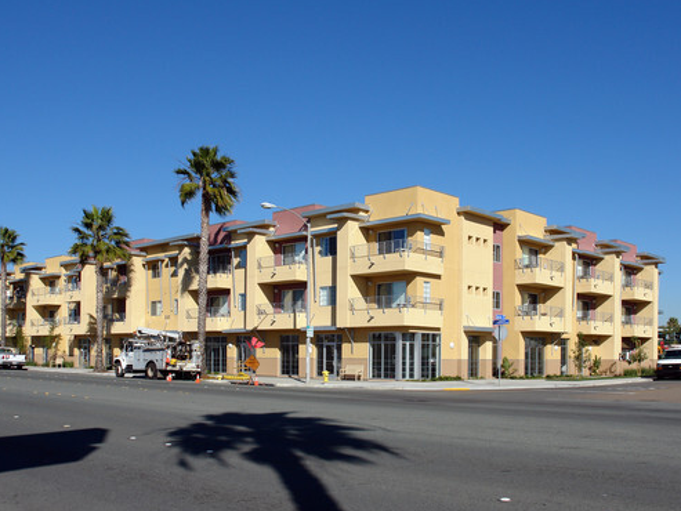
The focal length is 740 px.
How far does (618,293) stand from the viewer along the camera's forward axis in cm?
5658

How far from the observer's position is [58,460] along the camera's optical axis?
36.2 feet

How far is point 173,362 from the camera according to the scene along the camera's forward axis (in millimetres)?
42410

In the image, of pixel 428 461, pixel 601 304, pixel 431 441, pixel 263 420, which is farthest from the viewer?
pixel 601 304

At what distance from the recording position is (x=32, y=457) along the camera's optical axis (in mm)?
11311

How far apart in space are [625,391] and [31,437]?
26557 mm

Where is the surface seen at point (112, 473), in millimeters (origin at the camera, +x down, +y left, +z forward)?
(2970, 3111, 10026)

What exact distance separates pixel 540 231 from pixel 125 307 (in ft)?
109

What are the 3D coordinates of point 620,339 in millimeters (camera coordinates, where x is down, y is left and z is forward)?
(6628, -22198, 58795)

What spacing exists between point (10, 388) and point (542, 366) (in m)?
34.2

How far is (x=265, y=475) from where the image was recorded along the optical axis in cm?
968

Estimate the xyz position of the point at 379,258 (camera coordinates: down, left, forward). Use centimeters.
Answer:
(20, -214, 4103)

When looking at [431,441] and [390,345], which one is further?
[390,345]

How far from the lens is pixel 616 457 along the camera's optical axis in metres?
11.2

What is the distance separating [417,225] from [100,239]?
977 inches

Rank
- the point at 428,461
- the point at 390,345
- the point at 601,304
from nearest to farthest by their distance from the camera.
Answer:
the point at 428,461, the point at 390,345, the point at 601,304

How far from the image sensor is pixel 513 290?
155 feet

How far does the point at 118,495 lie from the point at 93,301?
188 feet

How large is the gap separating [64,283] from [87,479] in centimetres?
6290

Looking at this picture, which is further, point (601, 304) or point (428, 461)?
point (601, 304)

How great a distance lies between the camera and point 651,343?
6238cm

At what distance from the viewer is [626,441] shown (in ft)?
43.0

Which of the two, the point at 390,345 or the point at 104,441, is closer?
the point at 104,441
